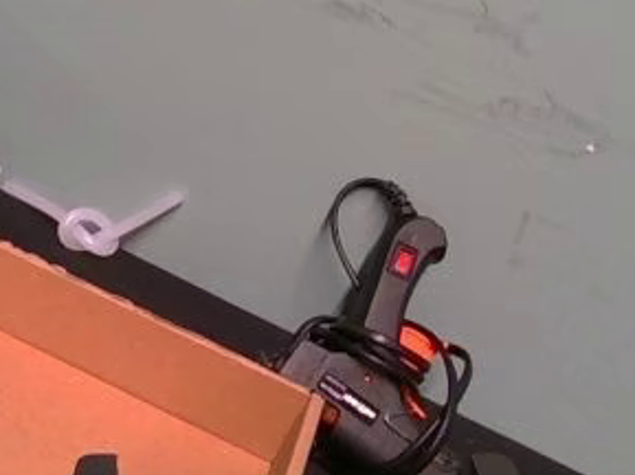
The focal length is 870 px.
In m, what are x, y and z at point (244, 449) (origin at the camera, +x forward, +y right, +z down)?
(0.356, -0.030, 0.087)

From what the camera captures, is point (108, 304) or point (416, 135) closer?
point (108, 304)

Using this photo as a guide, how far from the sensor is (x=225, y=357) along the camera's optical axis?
344mm

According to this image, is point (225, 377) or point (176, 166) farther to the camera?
point (176, 166)

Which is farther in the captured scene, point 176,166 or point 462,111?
point 176,166

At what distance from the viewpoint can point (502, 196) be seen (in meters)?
0.394

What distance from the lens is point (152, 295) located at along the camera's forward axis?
42.6 centimetres

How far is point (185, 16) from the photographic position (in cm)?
39.5

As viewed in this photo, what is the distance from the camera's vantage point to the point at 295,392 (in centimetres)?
34.3

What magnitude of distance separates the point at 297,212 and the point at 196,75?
0.081 meters

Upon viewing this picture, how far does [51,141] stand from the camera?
17.24 inches

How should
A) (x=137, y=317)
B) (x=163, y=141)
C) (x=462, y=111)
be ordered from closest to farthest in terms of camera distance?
1. (x=137, y=317)
2. (x=462, y=111)
3. (x=163, y=141)

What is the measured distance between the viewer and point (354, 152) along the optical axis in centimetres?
40.2

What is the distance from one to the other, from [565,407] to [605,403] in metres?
0.018

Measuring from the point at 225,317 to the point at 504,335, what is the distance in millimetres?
136

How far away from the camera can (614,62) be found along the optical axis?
36.2cm

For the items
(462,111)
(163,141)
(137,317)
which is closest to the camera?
(137,317)

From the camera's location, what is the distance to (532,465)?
427 millimetres

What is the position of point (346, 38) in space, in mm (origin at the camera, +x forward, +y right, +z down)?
(383, 12, -88)

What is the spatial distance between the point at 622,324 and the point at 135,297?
0.229m

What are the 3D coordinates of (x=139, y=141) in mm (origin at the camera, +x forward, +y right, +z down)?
(425, -89, -48)

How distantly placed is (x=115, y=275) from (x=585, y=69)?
0.238m

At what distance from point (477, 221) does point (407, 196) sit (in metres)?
0.034
